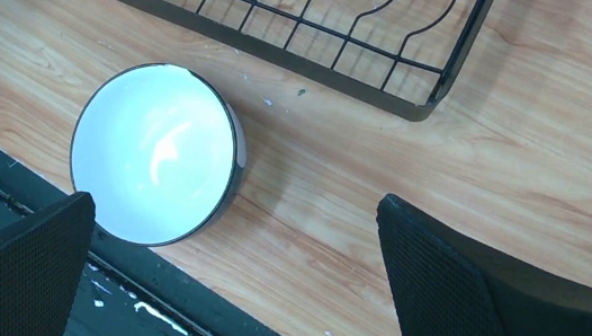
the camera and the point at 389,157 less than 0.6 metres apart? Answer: yes
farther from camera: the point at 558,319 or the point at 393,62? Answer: The farther one is the point at 393,62.
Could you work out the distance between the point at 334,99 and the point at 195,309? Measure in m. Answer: ~0.181 metres
